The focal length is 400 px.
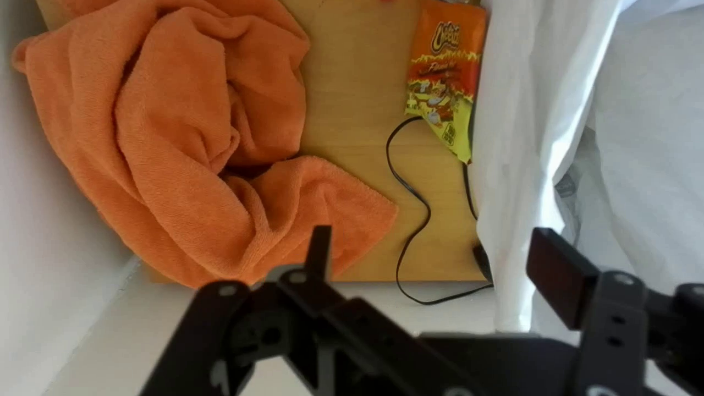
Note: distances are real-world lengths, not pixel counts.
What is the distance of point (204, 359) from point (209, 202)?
0.980 feet

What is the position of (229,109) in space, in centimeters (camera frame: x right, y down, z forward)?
(-11.5, -8.2, 37.0)

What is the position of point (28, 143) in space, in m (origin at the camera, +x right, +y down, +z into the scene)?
(-0.355, -0.061, 0.440)

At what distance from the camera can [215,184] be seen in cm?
36.6

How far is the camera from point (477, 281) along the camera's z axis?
587 millimetres

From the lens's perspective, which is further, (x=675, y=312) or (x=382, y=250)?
(x=382, y=250)

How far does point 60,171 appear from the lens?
48.6 centimetres

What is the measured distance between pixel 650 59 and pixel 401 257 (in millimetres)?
343

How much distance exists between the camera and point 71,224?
509mm

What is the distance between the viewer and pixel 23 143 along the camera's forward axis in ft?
1.429

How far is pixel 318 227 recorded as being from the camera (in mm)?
155

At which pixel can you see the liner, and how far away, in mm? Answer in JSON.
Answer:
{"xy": [523, 164], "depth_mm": 165}

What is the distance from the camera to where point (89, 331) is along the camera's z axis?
0.544m

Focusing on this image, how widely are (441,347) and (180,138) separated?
0.324 metres

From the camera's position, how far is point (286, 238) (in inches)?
16.42

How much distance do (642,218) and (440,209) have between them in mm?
230

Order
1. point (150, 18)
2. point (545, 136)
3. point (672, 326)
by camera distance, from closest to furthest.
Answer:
point (672, 326) < point (545, 136) < point (150, 18)

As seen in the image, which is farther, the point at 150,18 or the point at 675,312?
the point at 150,18
